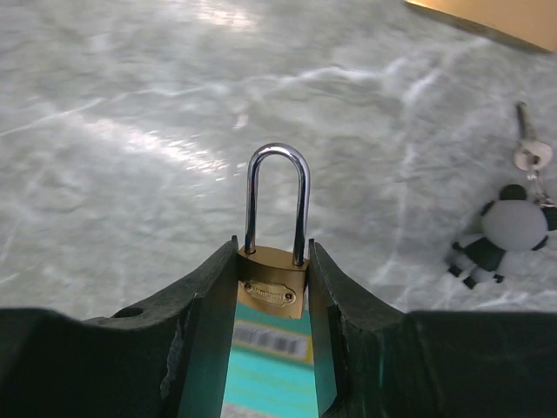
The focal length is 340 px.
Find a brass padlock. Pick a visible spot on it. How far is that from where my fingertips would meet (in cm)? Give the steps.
Where the fingertips would meet: at (272, 249), depth: about 14.9 cm
Brass padlock: at (271, 285), depth: about 13.9 cm
Forward = object depth - fingertip depth = 13.9 - 14.9 = -1.0 cm
Right of the fingertips: about 0.0 cm
Down from the fingertips: about 1.3 cm
Total distance = sqrt(forward^2 + right^2 + down^2) = sqrt((-1.0)^2 + 0.0^2 + 1.3^2) = 1.6 cm
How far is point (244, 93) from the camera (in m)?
0.18
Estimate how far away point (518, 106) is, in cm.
16.2
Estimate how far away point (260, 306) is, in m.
0.15
